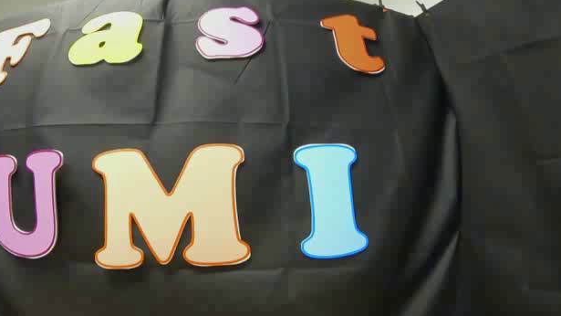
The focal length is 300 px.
Is the point at (166, 12) farther from the camera than the point at (25, 108)? Reply YES or NO. YES
Which of the point at (252, 4) and the point at (179, 269) is at the greater distance from the camera? Answer in a sentence. The more distant is the point at (252, 4).
Which is further off, the point at (285, 111) or the point at (48, 274)? Tell me briefly. The point at (285, 111), by depth.
Work out how far the point at (180, 119) is from the camera's viewpoint. (Unit: inches) Tell me briefly. Roughly 27.2 inches from the viewpoint.
Could you work out the distance between the point at (25, 108) and the point at (48, 274) (inches)? Tell me briefly. Just about 20.5 inches.
